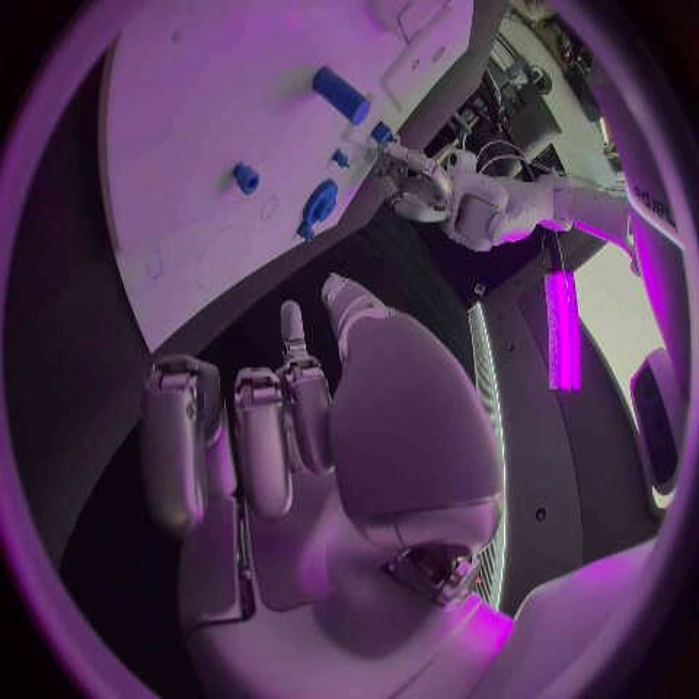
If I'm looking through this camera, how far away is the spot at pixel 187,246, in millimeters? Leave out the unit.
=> 113
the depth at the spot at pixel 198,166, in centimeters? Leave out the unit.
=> 7.8
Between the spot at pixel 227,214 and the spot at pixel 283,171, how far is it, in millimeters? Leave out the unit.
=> 61
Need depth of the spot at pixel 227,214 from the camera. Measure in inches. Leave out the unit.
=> 5.2
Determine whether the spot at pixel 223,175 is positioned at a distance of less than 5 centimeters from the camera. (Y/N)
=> N
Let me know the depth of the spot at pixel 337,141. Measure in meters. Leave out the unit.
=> 0.173
